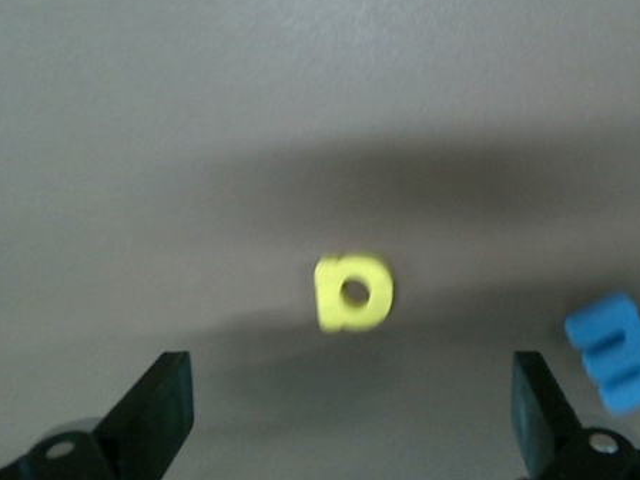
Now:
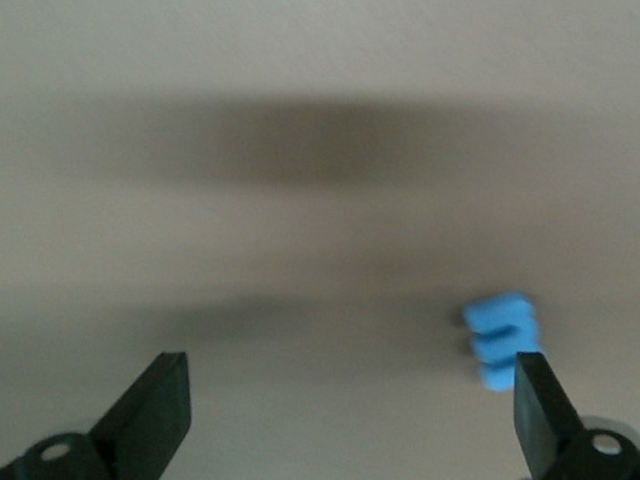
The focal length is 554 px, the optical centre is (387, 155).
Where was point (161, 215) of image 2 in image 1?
[228, 281]
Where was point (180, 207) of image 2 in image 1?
[244, 269]
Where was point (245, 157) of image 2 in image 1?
[296, 205]
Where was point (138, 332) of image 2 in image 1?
[230, 404]
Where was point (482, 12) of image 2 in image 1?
out of view
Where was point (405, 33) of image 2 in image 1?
[429, 41]
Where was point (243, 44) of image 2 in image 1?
[269, 93]
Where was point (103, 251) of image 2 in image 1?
[181, 327]
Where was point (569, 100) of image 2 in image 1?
[631, 69]
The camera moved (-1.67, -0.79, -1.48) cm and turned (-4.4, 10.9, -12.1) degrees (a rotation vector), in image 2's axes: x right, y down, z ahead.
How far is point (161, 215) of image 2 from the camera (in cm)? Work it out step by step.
In image 1: (228, 281)
Lens distortion: small
Without the rotation = (228, 281) rotated by (4.4, -10.9, 12.1) degrees = (89, 196)
Shift in x = 89 − 161 = -72 px
Pixels from centre = 89 − 387 = -298 px
Depth = (focal length × move right − pixels from centre × move ahead) ÷ shift = (554 × (-1.67) − (-298) × (-1.48)) ÷ (-72) = (-925.18 − 441.04) ÷ (-72) = -1366.22 ÷ (-72) = 19.0 cm
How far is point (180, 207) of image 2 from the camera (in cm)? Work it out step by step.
In image 1: (244, 269)
Lens distortion: small
Without the rotation = (244, 269) rotated by (4.4, -10.9, 12.1) degrees = (109, 186)
Shift in x = 109 − 180 = -71 px
Pixels from centre = 109 − 387 = -278 px
Depth = (focal length × move right − pixels from centre × move ahead) ÷ shift = (554 × (-1.67) − (-278) × (-1.48)) ÷ (-71) = (-925.18 − 411.44) ÷ (-71) = -1336.62 ÷ (-71) = 18.8 cm
